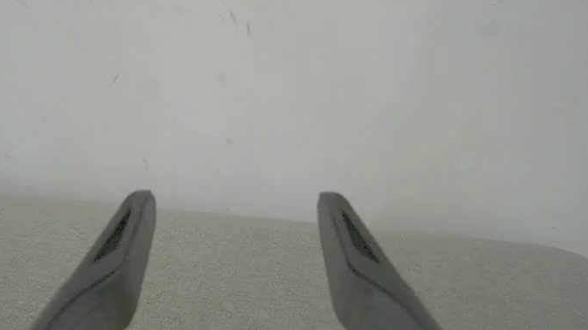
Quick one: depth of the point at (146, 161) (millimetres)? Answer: 611 millimetres
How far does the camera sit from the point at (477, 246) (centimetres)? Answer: 49.1 centimetres
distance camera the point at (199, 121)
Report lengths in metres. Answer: 0.571 metres
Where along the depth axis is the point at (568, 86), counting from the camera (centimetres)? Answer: 51.5 centimetres
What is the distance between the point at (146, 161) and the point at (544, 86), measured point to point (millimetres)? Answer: 516 millimetres
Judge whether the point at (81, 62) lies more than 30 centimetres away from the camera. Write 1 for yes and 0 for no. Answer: 1
